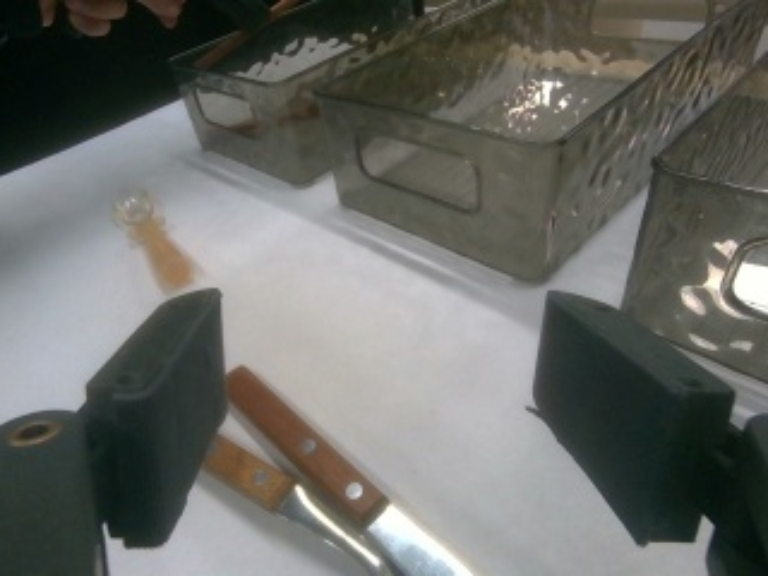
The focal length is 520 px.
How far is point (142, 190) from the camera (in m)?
0.414
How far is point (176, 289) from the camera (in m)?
0.311
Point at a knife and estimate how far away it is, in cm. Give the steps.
Pixel: (392, 531)
Opposite edges: (328, 495), (354, 466)
Size in pixels = sqrt((354 - 328)^2 + (495 - 466)^2) = 39 px
True size ≈ 1.3 cm
Depth = focal length * true size / size in pixels = 520 * 1.3 / 39 = 17.3 cm
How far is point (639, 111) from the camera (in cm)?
24.9
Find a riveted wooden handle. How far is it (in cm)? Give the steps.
Pixel: (349, 490)
Opposite edges: (289, 459), (316, 432)
Size in pixels = sqrt((316 - 289)^2 + (459 - 432)^2) = 38 px
True size ≈ 1.4 cm
Depth = focal length * true size / size in pixels = 520 * 1.4 / 38 = 19.2 cm
